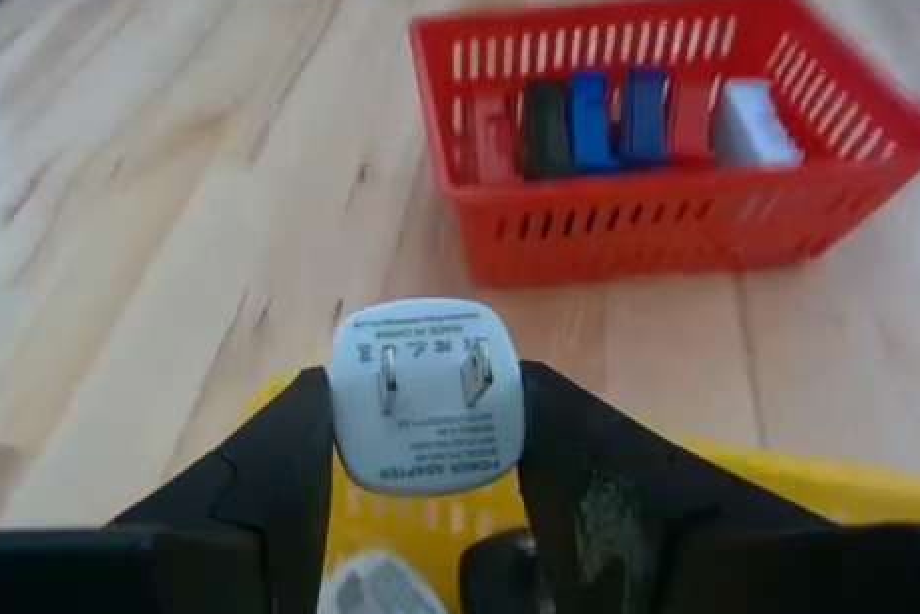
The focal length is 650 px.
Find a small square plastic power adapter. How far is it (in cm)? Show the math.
Position in the image: (427, 397)
Opposite edges: (416, 300), (437, 496)
Span in pixels = sqrt((437 - 416)^2 + (496 - 300)^2) = 197 px
Physical span ≈ 3.0 cm
Depth = focal length * physical span / span in pixels = 650 * 3.0 / 197 = 9.9 cm
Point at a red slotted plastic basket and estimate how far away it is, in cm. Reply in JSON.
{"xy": [664, 230], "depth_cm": 20.7}
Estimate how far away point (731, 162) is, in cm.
23.5
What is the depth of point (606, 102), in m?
0.255
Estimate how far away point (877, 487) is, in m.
0.122
